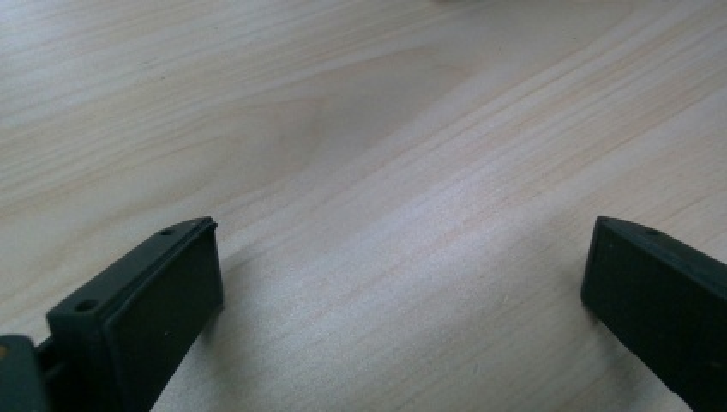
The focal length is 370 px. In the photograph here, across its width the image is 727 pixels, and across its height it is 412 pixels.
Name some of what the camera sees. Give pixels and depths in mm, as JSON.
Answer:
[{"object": "table", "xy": [360, 172], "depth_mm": 113}]

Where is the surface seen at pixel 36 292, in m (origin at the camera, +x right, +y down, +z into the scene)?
(-0.084, 0.023, 0.095)

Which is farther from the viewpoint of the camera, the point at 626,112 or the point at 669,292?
the point at 626,112

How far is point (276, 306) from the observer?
0.310 ft

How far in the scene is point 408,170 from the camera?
0.371 feet

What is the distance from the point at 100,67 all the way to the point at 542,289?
0.162 m

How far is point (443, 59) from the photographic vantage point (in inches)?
5.29

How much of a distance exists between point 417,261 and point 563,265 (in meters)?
0.040

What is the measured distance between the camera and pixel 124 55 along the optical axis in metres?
0.135

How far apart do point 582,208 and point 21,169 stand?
0.169m

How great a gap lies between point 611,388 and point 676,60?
0.401 feet

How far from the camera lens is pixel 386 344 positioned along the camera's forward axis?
91 mm

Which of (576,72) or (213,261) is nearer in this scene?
(213,261)

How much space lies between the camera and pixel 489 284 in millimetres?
98

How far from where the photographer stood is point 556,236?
10.4cm

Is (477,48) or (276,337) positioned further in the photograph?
(477,48)

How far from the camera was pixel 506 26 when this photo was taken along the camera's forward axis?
143 millimetres

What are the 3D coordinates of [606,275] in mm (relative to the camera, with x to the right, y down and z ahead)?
(53, 15, 80)
